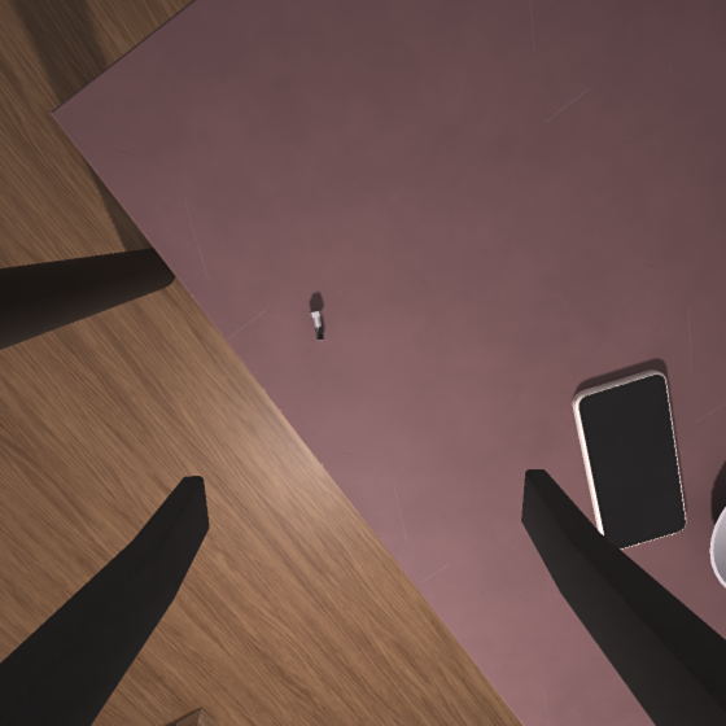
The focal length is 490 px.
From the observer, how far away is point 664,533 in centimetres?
43.7

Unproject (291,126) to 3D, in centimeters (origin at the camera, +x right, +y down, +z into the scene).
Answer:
(-5.0, -16.3, 34.0)

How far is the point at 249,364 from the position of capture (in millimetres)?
384

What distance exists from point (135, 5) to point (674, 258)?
3.534ft

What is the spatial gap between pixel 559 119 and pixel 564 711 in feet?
1.80

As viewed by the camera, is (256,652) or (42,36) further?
(256,652)

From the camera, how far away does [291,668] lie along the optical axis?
55.37 inches

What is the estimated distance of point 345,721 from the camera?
4.825ft

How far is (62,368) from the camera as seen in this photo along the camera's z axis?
1.14m

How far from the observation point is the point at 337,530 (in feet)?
4.24

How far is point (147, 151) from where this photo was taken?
33.9cm

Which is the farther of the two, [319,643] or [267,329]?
[319,643]

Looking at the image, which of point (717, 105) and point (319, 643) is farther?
point (319, 643)

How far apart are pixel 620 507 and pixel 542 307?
193mm

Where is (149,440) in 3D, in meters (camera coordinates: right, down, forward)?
(-0.517, 0.187, 1.196)

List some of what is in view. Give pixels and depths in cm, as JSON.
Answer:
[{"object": "phone", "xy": [632, 458], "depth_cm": 41.5}, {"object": "bolt", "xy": [316, 323], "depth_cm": 37.0}]

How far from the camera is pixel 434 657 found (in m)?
1.42

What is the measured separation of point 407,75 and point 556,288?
0.19 meters
